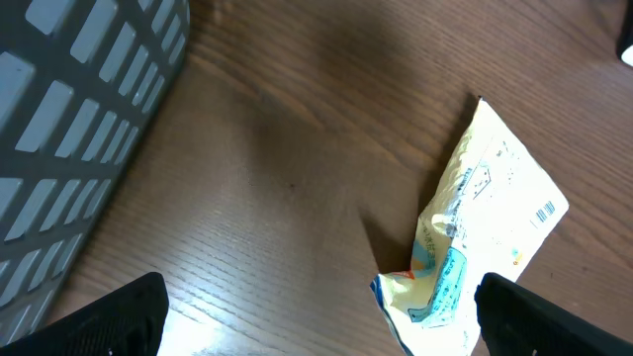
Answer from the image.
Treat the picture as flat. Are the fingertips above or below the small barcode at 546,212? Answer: Below.
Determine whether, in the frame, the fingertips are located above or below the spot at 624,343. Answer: Above.
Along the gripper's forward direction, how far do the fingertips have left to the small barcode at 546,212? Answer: 15.6 cm.
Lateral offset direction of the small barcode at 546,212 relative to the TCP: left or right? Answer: Right.
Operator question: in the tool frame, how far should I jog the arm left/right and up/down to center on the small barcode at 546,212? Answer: Right: 19.0 cm, then down: 7.0 cm.
